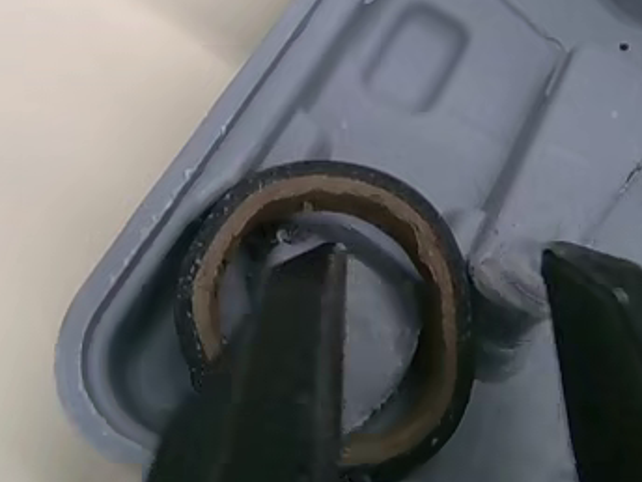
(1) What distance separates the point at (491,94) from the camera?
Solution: 12.7 cm
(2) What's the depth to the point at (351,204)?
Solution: 10.5 cm
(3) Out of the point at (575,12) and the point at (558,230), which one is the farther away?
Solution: The point at (575,12)
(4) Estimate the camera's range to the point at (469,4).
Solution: 13.3 cm
